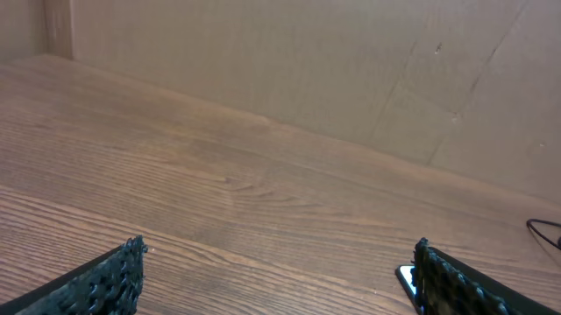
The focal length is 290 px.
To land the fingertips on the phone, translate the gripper 0.14m to the right, 0.19m down and 0.17m forward.
